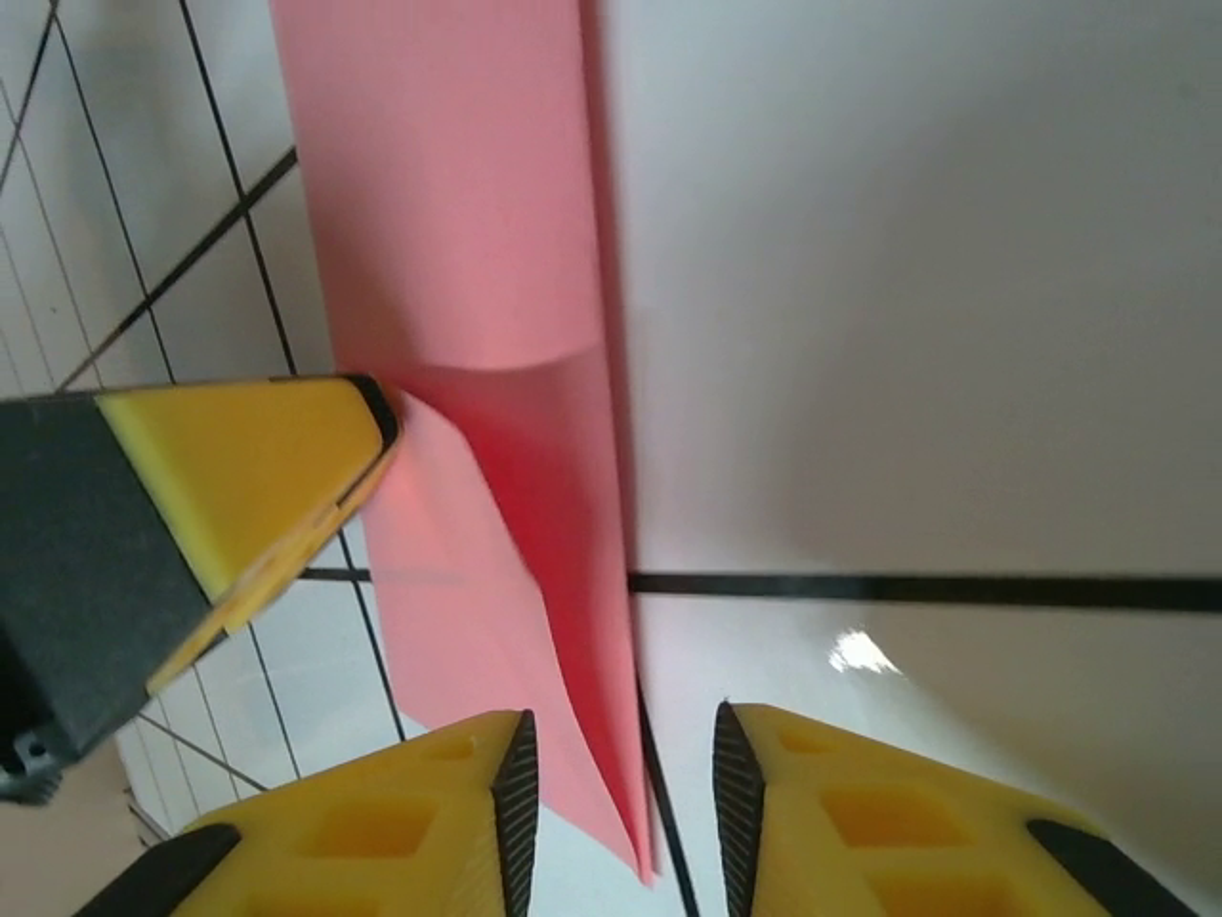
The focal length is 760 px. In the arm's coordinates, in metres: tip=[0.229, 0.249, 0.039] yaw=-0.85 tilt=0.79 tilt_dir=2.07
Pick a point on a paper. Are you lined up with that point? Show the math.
Paper: at (440, 109)
Spot straight below the gripper: (761, 653)
Gap right in the image ≈ -0.067 m
Gap up in the image ≈ 0.081 m
Image right, in the arm's axes = (cos(yaw), sin(yaw)) = (cos(-0.85), sin(-0.85)) = (0.660, -0.751)
Image up, in the arm's axes = (-sin(yaw), cos(yaw)) = (0.751, 0.660)
Move = gap right × image right + gap up × image up = -0.067 × (0.660, -0.751) + 0.081 × (0.751, 0.660) = (0.017, 0.104) m
Goal = tip + move = (0.229, 0.249) + (0.017, 0.104) = (0.246, 0.353) m
Length of the move = √(0.017² + 0.104²) = 0.105 m
Lined up (within 0.02 m)? 0.105 ≥ 0.02, so no
